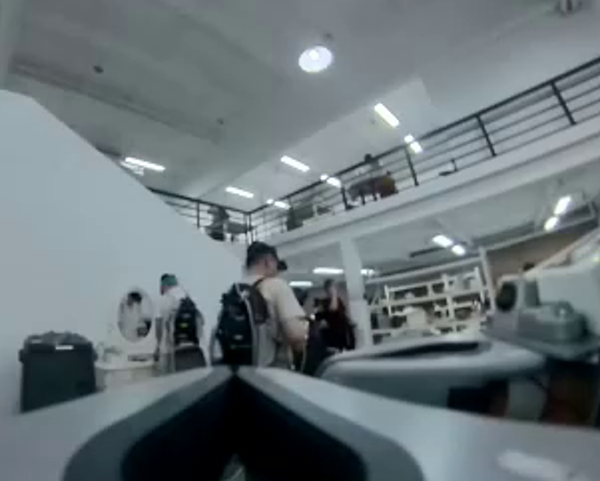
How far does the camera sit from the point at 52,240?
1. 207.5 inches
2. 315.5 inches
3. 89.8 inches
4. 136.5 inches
3
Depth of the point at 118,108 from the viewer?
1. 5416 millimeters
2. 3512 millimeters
1
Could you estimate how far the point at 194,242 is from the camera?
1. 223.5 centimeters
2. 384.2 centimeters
2
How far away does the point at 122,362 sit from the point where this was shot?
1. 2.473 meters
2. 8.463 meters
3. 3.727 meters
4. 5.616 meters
1
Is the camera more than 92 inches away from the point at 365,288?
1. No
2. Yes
2
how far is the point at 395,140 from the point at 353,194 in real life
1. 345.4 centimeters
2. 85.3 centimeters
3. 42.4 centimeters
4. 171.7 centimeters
1
